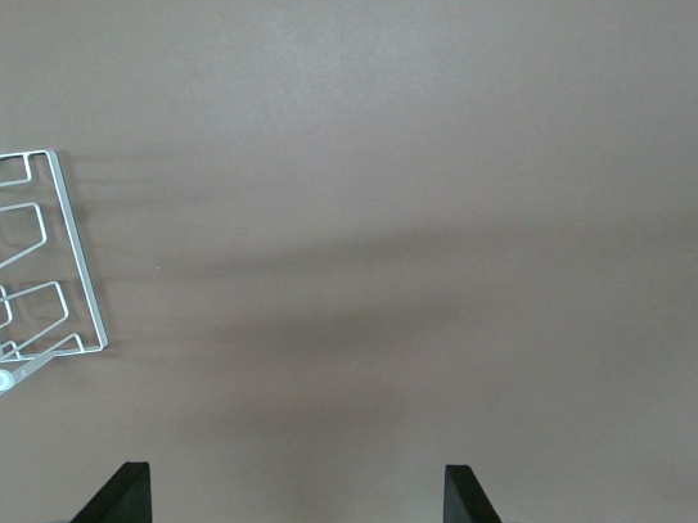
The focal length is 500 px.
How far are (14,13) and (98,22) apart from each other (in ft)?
0.268

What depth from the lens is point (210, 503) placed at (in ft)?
2.036

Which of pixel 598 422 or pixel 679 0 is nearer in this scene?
pixel 679 0

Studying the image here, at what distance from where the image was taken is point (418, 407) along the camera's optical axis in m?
0.586

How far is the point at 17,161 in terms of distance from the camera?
51.5cm

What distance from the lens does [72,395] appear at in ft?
1.911

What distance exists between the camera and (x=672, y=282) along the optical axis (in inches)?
21.61

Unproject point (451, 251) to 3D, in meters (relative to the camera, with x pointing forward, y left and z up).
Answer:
(0.540, -0.110, 0.010)

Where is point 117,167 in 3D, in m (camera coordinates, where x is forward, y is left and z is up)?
(0.517, 0.243, 0.098)

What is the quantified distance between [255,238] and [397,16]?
0.854 ft

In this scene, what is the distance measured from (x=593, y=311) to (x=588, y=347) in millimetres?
43

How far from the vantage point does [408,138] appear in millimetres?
511

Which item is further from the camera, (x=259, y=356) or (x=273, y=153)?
(x=259, y=356)

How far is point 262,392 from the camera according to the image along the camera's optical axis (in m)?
0.581

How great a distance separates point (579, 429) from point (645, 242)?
23.2 cm

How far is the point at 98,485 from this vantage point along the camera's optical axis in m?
0.614

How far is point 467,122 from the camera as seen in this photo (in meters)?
0.508

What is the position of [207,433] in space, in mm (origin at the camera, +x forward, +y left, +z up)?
(595, 174, -212)

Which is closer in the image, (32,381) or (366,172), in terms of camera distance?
(366,172)

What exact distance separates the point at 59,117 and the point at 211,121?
0.517 ft

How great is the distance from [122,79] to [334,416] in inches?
17.10
